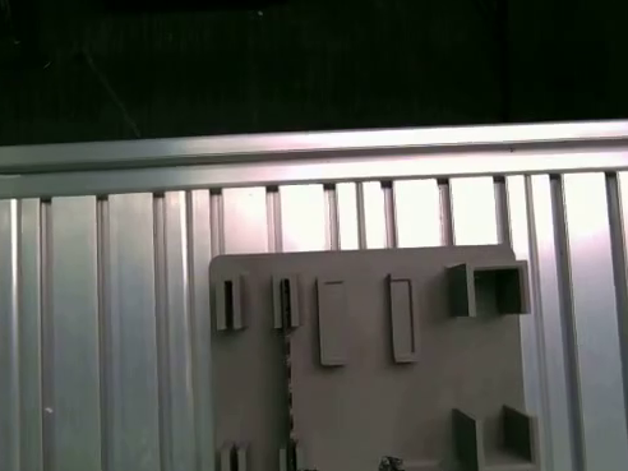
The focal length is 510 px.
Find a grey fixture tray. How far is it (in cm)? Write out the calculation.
Pixel: (406, 354)
Opposite edges: (215, 400), (522, 387)
Size in pixels = √((522 − 215)² + (400 − 387)²) = 307 px
Actual size ≈ 20.5 cm
Distance = focal length × actual size ÷ size in pixels = 510 × 20.5 ÷ 307 = 34.1 cm
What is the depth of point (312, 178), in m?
0.351
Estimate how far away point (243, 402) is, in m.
0.335
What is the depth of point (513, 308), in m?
0.316
